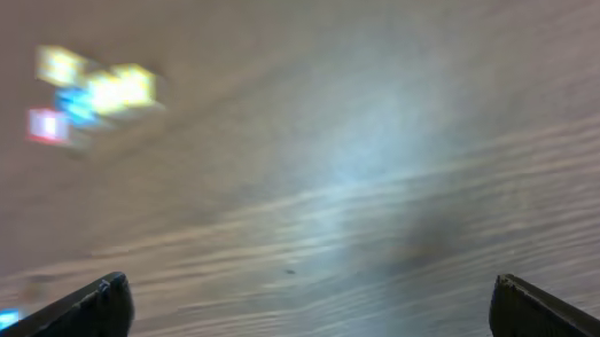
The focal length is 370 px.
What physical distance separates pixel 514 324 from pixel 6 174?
1.585 feet

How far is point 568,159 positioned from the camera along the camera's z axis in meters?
0.28

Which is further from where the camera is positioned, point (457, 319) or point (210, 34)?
point (210, 34)

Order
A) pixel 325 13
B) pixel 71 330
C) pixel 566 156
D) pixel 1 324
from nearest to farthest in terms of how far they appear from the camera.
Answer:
pixel 71 330 → pixel 566 156 → pixel 325 13 → pixel 1 324

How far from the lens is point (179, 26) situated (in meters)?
0.36

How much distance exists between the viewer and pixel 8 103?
16.04 inches

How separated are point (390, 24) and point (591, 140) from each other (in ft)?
0.59

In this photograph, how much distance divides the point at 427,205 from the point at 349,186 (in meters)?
0.07

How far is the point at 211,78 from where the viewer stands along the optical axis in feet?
1.15

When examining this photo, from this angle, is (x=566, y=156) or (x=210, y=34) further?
(x=210, y=34)

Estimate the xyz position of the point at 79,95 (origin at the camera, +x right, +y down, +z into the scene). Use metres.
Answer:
(-0.205, -0.068, 0.348)

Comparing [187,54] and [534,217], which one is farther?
[187,54]

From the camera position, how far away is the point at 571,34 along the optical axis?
0.28 metres

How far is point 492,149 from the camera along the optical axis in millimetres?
288

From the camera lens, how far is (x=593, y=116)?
272 mm

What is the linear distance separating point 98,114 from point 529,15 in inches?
15.06

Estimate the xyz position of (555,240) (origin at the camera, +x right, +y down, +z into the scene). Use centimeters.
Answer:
(19.3, 5.4, 27.5)

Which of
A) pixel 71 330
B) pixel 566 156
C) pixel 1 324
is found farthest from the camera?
pixel 1 324

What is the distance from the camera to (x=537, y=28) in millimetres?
284

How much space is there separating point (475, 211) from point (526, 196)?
0.127ft

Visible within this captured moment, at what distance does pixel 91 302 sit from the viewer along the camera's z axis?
80mm

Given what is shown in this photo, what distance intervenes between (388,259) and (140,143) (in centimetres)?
25.5

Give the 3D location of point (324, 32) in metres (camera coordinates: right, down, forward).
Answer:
(0.022, -0.121, 0.326)
